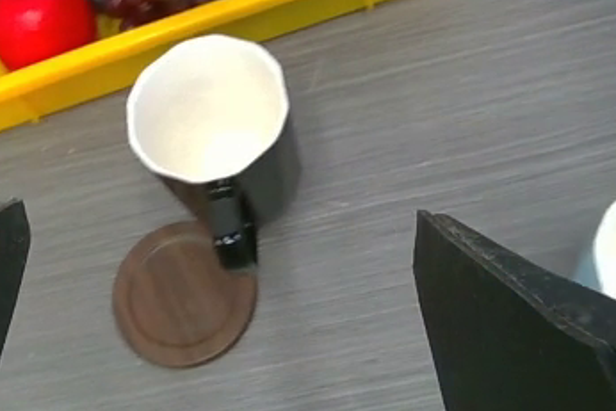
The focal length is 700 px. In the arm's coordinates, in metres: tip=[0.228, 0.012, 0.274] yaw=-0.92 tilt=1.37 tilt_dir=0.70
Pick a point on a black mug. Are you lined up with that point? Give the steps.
Black mug: pixel (209, 107)
Going straight down, the gripper lands at: (343, 403)
Error right in the image ≈ -0.052 m
Error up in the image ≈ 0.139 m
Image right, in the arm's axes = (cos(yaw), sin(yaw)) = (cos(-0.92), sin(-0.92)) = (0.606, -0.796)
Image up, in the arm's axes = (-sin(yaw), cos(yaw)) = (0.796, 0.606)
Move = error right * image right + error up * image up = -0.052 * (0.606, -0.796) + 0.139 * (0.796, 0.606) = (0.079, 0.126) m
Goal = tip + move = (0.228, 0.012) + (0.079, 0.126) = (0.307, 0.138) m
Length of the move = sqrt(0.079^2 + 0.126^2) = 0.149 m
Lined up (within 0.02 m)? 0.149 >= 0.02, so no
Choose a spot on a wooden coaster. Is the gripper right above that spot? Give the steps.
Wooden coaster: pixel (184, 308)
Going straight down, the gripper lands at: (343, 403)
Error right in the image ≈ -0.089 m
Error up in the image ≈ 0.054 m
Image right, in the arm's axes = (cos(yaw), sin(yaw)) = (cos(-0.92), sin(-0.92)) = (0.606, -0.796)
Image up, in the arm's axes = (-sin(yaw), cos(yaw)) = (0.796, 0.606)
Move = error right * image right + error up * image up = -0.089 * (0.606, -0.796) + 0.054 * (0.796, 0.606) = (-0.011, 0.104) m
Goal = tip + move = (0.228, 0.012) + (-0.011, 0.104) = (0.217, 0.116) m
Length of the move = sqrt((-0.011)^2 + 0.104^2) = 0.105 m
Lined up (within 0.02 m)? 0.105 >= 0.02, so no
